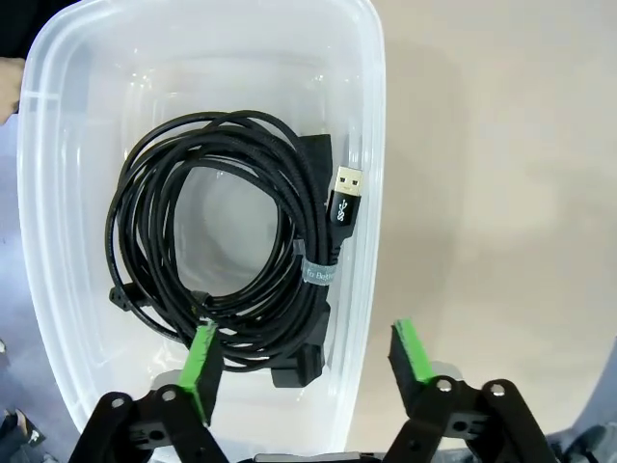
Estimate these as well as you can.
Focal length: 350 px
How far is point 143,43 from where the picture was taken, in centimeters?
20 centimeters.
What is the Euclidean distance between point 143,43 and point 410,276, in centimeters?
28 centimeters.
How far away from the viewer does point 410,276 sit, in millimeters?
286 millimeters.
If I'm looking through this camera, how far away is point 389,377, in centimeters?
31 centimeters.
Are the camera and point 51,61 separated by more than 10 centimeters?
Yes.
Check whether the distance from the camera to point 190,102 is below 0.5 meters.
Yes.
